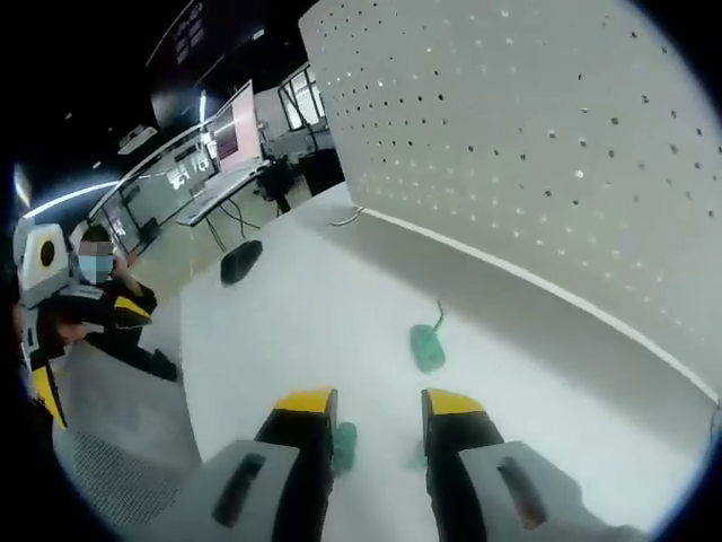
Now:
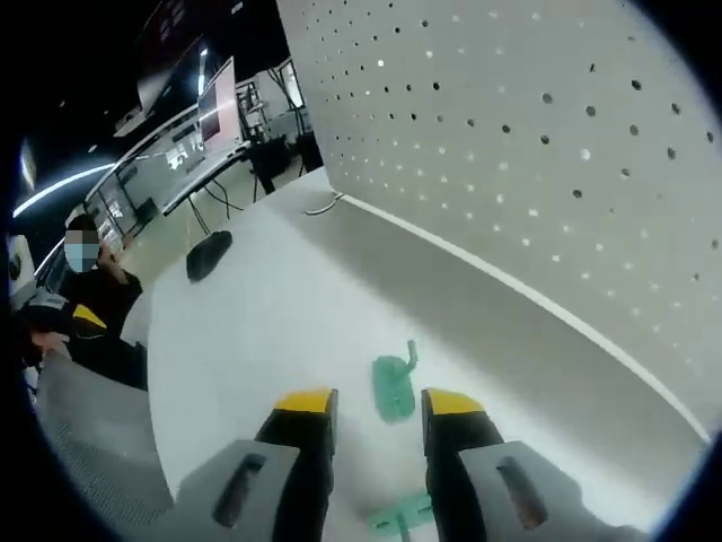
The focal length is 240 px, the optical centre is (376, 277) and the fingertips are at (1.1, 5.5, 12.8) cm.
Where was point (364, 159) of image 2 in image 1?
[383, 175]
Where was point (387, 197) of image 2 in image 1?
[405, 208]
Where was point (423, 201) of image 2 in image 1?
[436, 210]
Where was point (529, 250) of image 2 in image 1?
[527, 243]
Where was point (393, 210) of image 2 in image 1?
[410, 219]
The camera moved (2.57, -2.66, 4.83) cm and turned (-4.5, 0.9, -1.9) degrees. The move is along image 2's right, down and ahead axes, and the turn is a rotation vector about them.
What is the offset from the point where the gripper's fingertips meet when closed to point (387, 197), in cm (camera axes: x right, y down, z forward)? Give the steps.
In image 1: (405, 208)
Lens distortion: small
Corrected for the turn = (405, 208) rotated by (4.5, -0.9, 1.9) degrees = (405, 188)
Shift in x = 405 − 387 = 18 px
Pixels from centre = 405 − 376 = 29 px
Depth = (focal length × move right − pixels from centre × move ahead) ÷ shift = (240 × 2.57 − 29 × 4.83) ÷ 18 = (616.8 − 140.07) ÷ 18 = 476.73 ÷ 18 = 26.5 cm
Right of the camera ≈ 1.2 cm
Down from the camera ≈ -9.2 cm
From the fingertips = (right, down, depth) − fingertips = (1.2, -9.2, 26.5) − (1.1, 5.5, 12.8) = (0.1, -14.7, 13.7) cm
Between the fingers? no
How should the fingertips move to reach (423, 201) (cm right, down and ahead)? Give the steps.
In image 1: (436, 210)
Lens distortion: too large to triangulate
Estimated depth ≈ 21.3 cm
Right of the camera ≈ 4.4 cm
Down from the camera ≈ -7.1 cm
From the fingertips = (right, down, depth) − fingertips = (4.4, -7.1, 21.3) − (1.1, 5.5, 12.8) = (3.3, -12.6, 8.5) cm
Between the fingers? no
